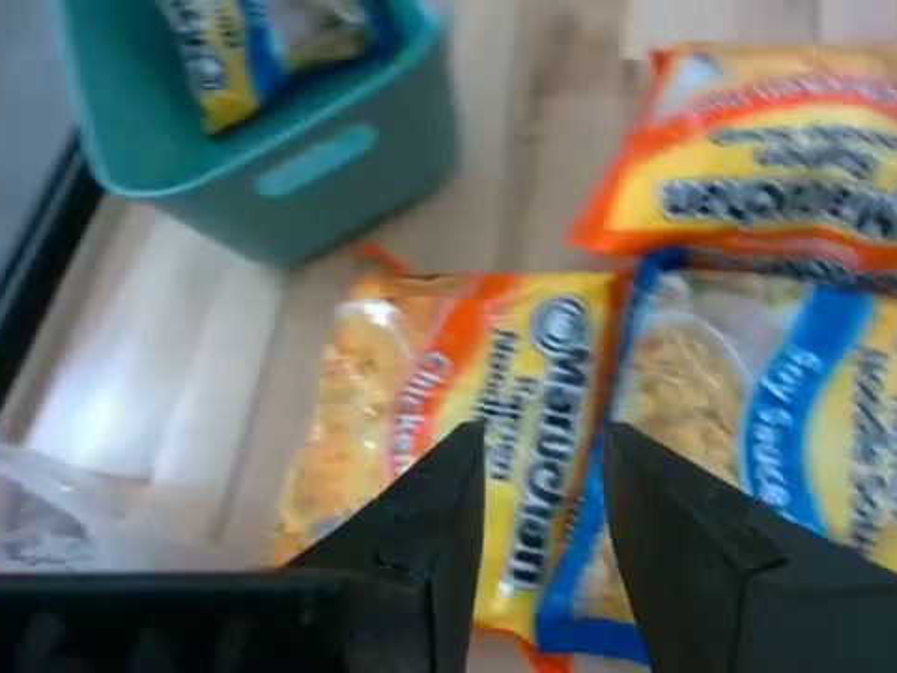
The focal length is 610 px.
The forward distance from the fingertips along the approach axis to the dangling packet at (810, 157) is 11.2 centimetres.
Relative to the gripper, the dangling packet at (810, 157) is on the right.
The approach-axis offset between the TCP and the teal tub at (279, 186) is 13.6 centimetres.
For the TCP to aim directly at the teal tub, the required in-plane correction is 8.9 centimetres left and 3.3 centimetres up.
